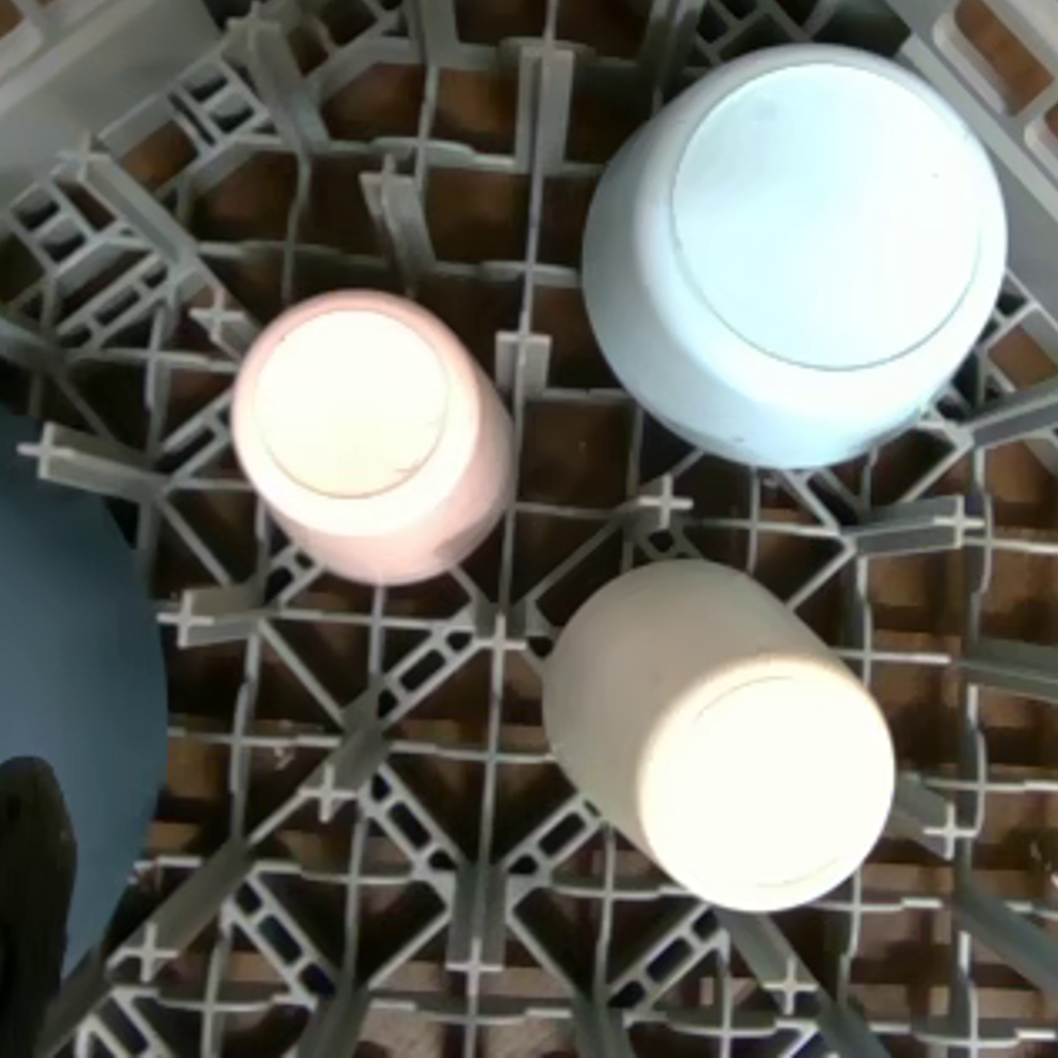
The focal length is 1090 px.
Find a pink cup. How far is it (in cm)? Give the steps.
Pixel: (369, 416)
Endpoints: (273, 510), (471, 361)
Size in pixels = √((471 − 273)² + (510 − 361)²) = 248 px
Actual size ≈ 5.6 cm
Depth = focal length × actual size / size in pixels = 1090 × 5.6 / 248 = 24.6 cm
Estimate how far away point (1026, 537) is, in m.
0.358
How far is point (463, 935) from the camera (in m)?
0.320
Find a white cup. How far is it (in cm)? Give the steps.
Pixel: (711, 721)
Endpoints: (625, 832), (817, 640)
Size in pixels = √((817 − 625)² + (832 − 640)²) = 272 px
Actual size ≈ 5.8 cm
Depth = focal length × actual size / size in pixels = 1090 × 5.8 / 272 = 23.2 cm
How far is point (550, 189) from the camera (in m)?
0.357
